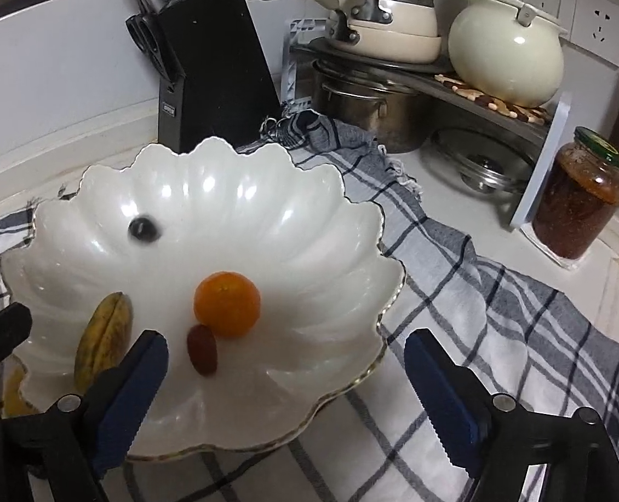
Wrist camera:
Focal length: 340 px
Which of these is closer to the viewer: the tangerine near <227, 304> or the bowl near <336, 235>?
the tangerine
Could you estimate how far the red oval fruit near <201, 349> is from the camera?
210 millimeters
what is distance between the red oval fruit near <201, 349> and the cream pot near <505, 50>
419 millimeters
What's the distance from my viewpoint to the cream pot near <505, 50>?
283 millimeters
